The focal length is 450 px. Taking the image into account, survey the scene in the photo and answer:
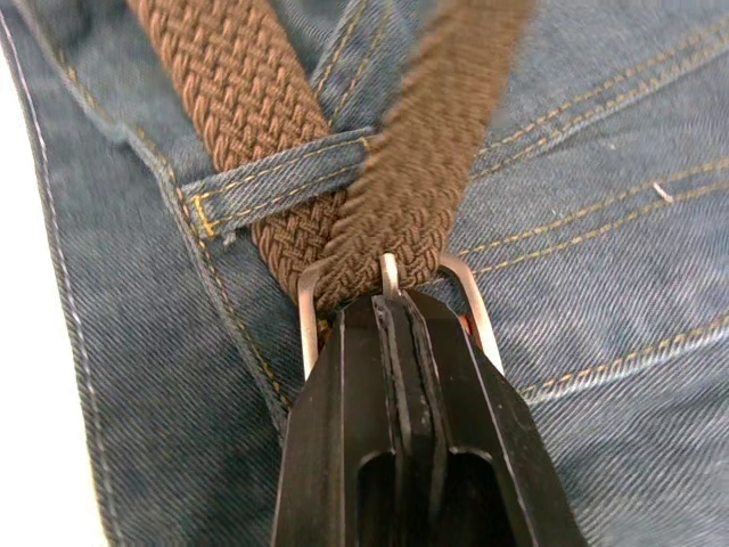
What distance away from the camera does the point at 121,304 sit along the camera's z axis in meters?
0.101

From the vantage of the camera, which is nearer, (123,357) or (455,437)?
(455,437)

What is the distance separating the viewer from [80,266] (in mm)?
105

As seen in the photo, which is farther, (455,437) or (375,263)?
(375,263)

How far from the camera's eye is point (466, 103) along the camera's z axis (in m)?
0.095

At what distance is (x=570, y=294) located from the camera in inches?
4.04

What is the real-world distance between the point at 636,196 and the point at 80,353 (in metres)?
0.135

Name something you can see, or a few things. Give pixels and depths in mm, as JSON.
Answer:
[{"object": "buckle", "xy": [309, 308], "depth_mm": 91}]

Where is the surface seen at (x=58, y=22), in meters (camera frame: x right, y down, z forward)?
(-0.082, -0.066, 0.119)

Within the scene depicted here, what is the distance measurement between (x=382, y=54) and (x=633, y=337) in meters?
0.089

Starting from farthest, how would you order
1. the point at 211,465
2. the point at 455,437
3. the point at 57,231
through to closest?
1. the point at 57,231
2. the point at 211,465
3. the point at 455,437

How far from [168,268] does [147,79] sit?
53mm

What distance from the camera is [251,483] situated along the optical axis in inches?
3.45

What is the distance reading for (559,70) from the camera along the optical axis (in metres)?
0.122

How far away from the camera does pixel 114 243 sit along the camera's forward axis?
10.7 cm

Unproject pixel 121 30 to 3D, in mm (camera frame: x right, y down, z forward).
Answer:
(-66, -65, 121)

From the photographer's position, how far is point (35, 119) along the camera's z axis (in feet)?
0.387

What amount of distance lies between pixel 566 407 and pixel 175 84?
0.369ft
